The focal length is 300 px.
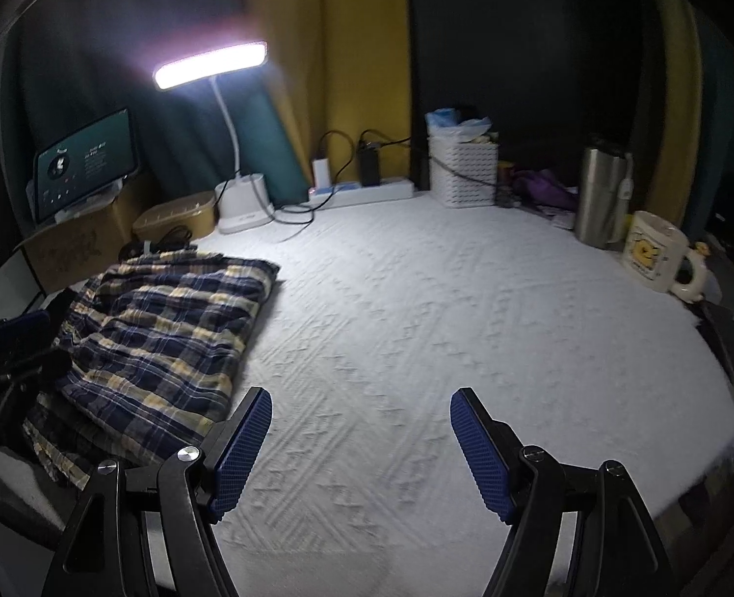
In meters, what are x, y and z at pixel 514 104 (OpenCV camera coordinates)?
(0.305, -0.403, 0.475)

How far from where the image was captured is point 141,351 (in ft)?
0.69

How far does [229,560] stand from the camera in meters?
0.12

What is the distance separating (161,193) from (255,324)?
0.48m

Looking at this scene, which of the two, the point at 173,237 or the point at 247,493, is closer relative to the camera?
the point at 247,493

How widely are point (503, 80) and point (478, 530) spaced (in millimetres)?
693

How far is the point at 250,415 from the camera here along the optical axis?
0.300 feet

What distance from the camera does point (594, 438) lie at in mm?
159

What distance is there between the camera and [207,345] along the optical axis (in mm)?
236

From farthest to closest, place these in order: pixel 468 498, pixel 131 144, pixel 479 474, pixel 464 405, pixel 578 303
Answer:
1. pixel 131 144
2. pixel 578 303
3. pixel 468 498
4. pixel 464 405
5. pixel 479 474

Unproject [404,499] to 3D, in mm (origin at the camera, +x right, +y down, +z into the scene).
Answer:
(23, 120, 152)

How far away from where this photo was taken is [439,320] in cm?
27.5

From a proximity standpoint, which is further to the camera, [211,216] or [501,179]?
[501,179]

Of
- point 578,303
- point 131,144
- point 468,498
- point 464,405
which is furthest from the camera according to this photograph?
point 131,144

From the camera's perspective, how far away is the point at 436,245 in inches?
15.31

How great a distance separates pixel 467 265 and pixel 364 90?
35.8cm

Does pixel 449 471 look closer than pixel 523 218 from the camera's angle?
Yes

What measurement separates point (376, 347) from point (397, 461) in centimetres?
10.3

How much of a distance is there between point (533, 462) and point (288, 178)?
55.5 centimetres

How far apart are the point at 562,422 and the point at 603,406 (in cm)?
4.7

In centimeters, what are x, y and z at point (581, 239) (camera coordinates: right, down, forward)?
(33.3, -9.7, 37.8)

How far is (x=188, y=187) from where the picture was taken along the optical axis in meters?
0.51

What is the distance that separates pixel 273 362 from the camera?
0.810 ft
